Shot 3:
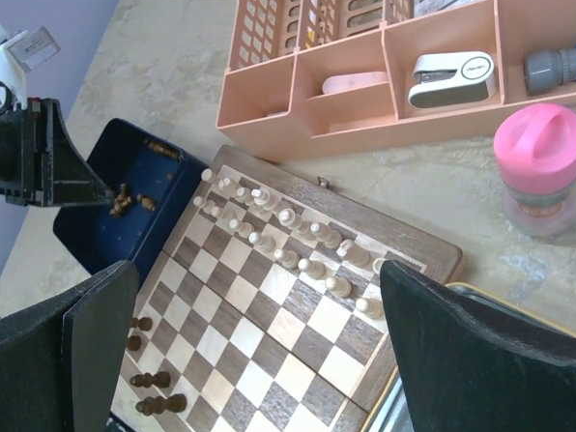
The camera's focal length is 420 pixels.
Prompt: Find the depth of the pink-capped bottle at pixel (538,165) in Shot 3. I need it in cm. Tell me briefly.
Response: 22.3 centimeters.

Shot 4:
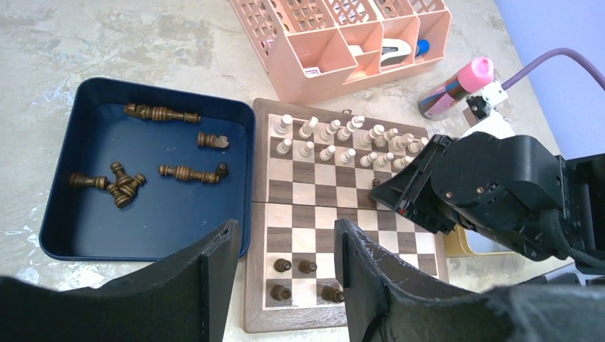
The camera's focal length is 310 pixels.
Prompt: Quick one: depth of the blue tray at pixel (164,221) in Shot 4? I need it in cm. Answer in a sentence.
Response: The camera is 34.7 centimeters from the blue tray at pixel (164,221) in Shot 4.

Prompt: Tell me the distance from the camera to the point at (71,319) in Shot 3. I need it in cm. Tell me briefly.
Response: Looks like 9.4 centimeters.

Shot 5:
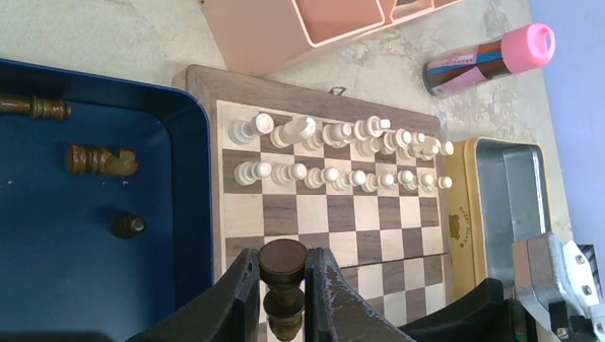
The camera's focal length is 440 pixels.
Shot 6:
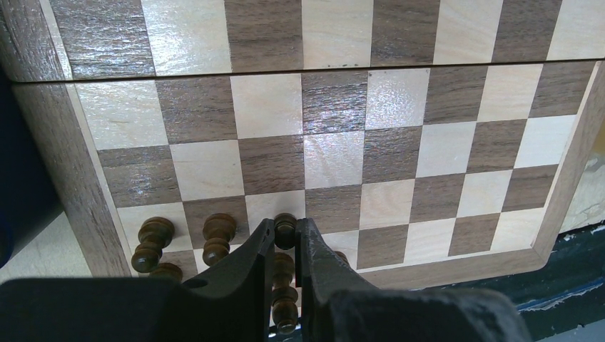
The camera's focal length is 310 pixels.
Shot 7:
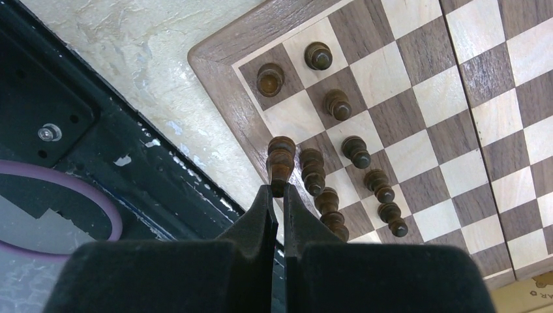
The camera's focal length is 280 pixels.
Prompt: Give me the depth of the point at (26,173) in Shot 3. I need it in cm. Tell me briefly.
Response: Roughly 35.3 centimeters from the viewpoint.

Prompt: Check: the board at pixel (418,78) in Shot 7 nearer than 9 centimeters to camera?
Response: No

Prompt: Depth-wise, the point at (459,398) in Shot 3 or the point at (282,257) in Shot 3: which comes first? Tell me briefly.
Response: The point at (459,398) in Shot 3 is closest.

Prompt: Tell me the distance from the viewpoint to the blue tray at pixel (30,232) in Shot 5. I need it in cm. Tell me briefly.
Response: Maybe 23.6 centimeters.

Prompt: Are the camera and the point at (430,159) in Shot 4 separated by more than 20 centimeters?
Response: Yes

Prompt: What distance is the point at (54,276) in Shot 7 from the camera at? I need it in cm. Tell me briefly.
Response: Maybe 25.8 centimeters.

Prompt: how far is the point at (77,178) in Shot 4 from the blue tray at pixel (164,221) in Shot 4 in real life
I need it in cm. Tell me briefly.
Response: Just about 9.6 centimeters.

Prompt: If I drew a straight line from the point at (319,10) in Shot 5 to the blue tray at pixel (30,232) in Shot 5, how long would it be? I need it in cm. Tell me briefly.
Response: About 25.7 centimeters.

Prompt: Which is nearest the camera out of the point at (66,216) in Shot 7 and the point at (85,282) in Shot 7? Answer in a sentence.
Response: The point at (85,282) in Shot 7 is closer to the camera.

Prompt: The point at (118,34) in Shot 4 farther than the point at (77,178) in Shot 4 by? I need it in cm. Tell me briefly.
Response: Around 7.9 centimeters, I think.

